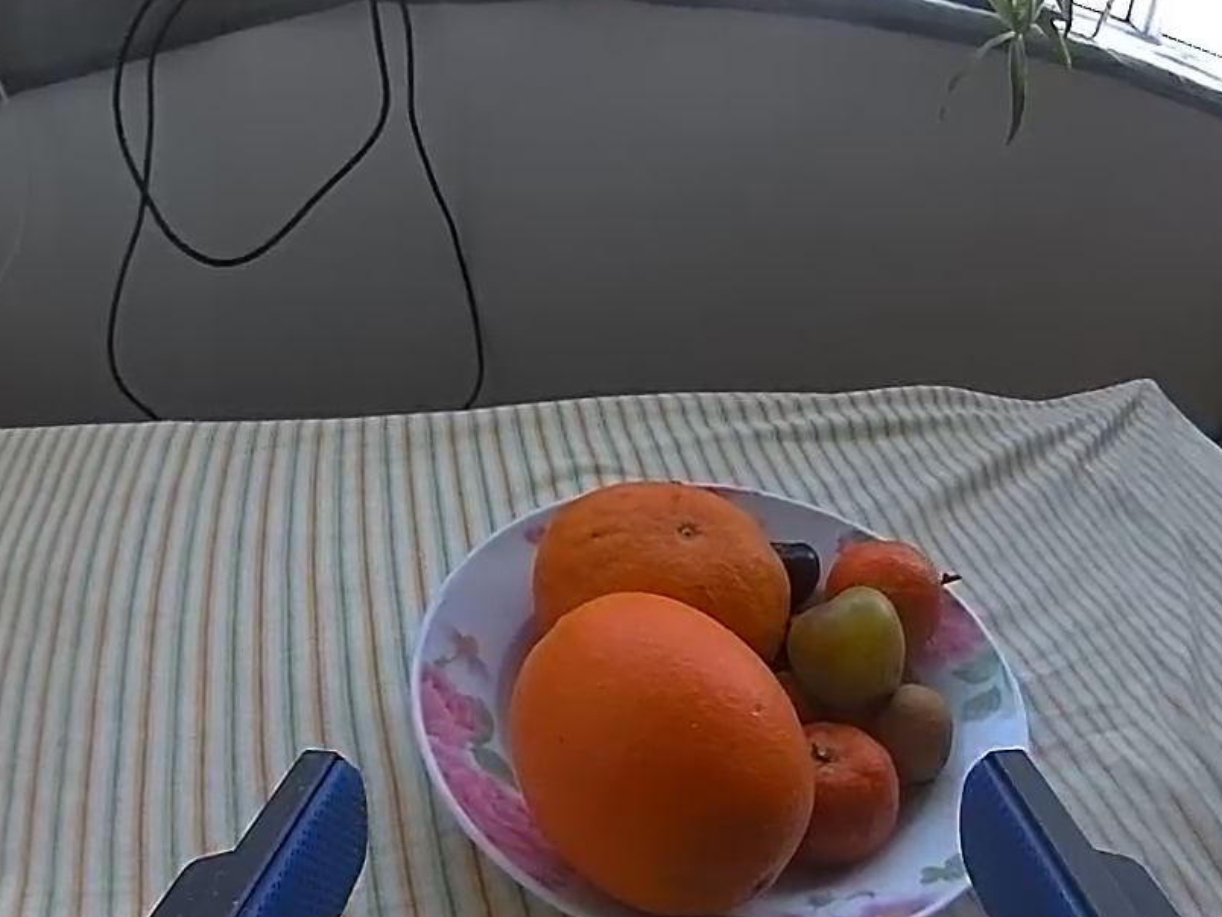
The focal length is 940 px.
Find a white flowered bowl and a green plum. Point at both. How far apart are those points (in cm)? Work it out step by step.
White flowered bowl: pixel (456, 703), depth ≈ 24.3 cm
Green plum: pixel (845, 648), depth ≈ 24.5 cm
Gap in the image plane ≈ 10.5 cm
Depth gap = 24.5 - 24.3 = 0.2 cm
Straight-line distance = √(gap in the image plane² + depth gap²) = √(10.5² + 0.2²) = 10.5 cm
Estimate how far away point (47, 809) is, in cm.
21.4
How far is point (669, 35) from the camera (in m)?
0.50
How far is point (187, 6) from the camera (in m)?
0.41
